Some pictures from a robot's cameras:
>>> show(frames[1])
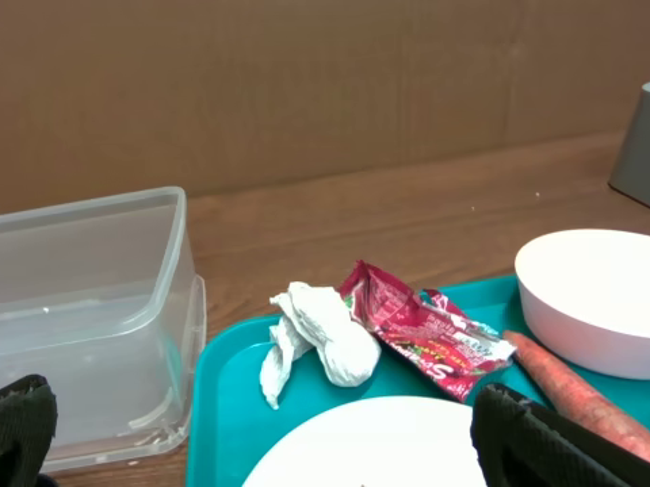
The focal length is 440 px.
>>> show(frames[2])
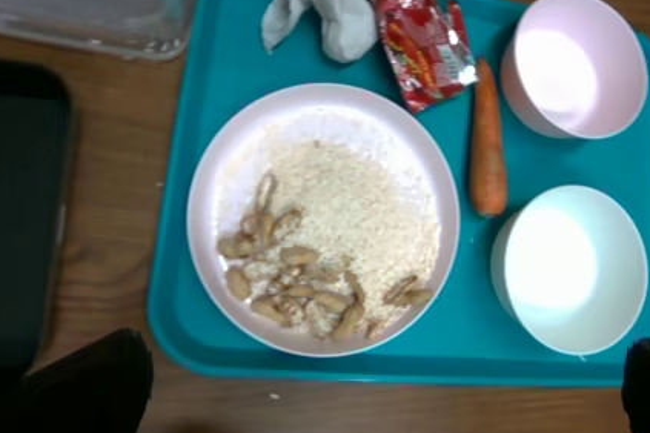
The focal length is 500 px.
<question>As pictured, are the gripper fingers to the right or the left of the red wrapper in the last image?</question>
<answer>Left</answer>
